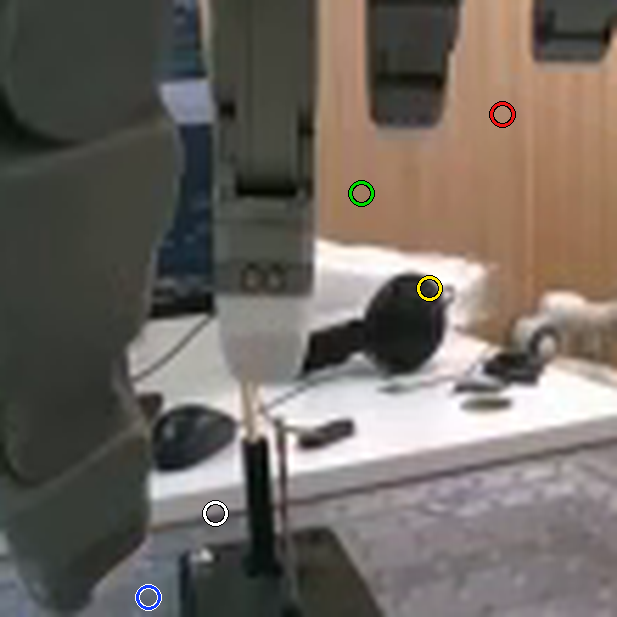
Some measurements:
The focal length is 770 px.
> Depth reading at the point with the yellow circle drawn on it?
1009 mm
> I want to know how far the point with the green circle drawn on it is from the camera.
2544 mm
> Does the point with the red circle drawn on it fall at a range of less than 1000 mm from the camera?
No
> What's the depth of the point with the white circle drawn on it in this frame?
669 mm
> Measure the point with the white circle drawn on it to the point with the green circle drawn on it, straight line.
1938 mm
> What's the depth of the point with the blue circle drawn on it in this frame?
320 mm
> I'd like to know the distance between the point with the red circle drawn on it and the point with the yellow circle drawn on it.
1803 mm
